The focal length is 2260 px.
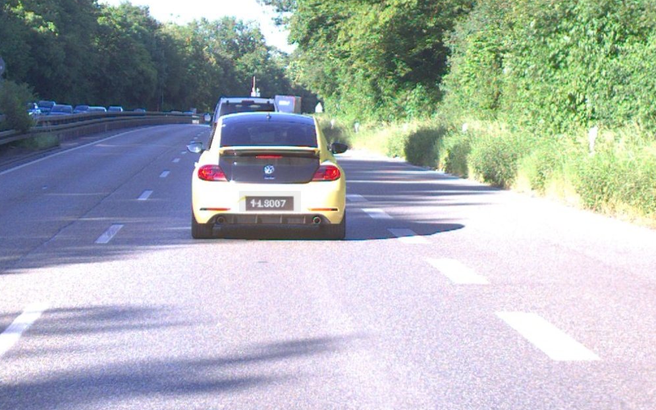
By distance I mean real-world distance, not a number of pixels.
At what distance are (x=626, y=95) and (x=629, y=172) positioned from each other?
2051cm

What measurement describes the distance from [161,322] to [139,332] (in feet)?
1.88

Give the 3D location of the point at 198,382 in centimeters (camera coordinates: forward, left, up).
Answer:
(1254, 72, -98)

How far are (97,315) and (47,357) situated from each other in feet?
8.91

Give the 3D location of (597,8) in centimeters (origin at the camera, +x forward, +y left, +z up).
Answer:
(5385, -641, 466)

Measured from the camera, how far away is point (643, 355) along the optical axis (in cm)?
1410

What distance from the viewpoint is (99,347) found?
14241 millimetres

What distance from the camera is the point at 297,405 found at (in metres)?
11.6

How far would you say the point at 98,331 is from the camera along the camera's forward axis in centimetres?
1527

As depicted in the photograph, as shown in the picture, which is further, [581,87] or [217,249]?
[581,87]

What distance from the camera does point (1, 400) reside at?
11.7 meters

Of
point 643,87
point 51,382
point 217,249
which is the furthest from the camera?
point 643,87

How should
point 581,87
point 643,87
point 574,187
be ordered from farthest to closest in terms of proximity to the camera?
1. point 581,87
2. point 643,87
3. point 574,187

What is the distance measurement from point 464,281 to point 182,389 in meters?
7.72

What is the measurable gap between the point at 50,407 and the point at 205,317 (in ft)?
16.3

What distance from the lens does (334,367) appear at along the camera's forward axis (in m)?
13.2

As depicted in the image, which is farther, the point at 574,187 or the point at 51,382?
the point at 574,187

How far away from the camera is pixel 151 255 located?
22978 millimetres

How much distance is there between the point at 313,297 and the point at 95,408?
6600mm

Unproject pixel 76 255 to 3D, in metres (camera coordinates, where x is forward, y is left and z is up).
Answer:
(22.97, 2.57, -0.51)

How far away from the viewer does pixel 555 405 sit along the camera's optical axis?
11670 millimetres

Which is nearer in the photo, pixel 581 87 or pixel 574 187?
pixel 574 187

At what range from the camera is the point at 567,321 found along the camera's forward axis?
16.4 metres
